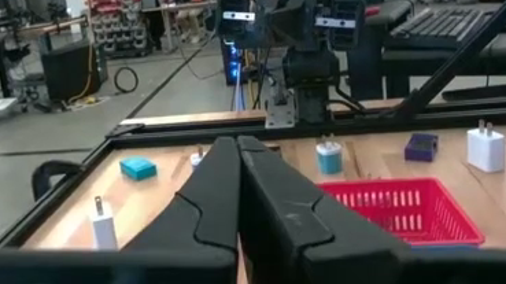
(1) Guess the length of the white adapter @ 486,142. Use metres.
Solution: 0.058 meters
(2) camera to the white adapter @ 486,142 distance pls
Use metres.
Solution: 0.547 meters
